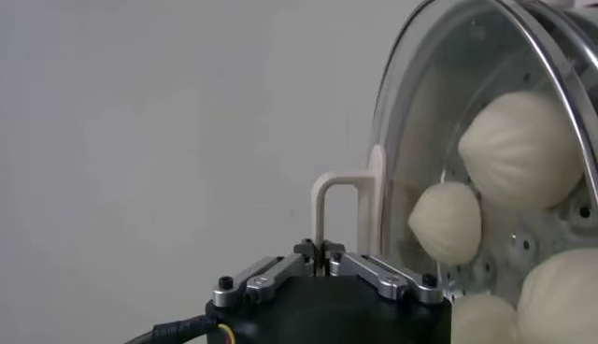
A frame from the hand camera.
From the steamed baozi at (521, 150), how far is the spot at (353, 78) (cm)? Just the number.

34.7

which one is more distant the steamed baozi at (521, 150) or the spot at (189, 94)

spot at (189, 94)

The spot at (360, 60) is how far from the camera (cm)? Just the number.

48.6

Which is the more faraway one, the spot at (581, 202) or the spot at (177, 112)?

spot at (177, 112)

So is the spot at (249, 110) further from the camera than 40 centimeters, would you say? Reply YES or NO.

YES

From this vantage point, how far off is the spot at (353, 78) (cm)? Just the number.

49.1

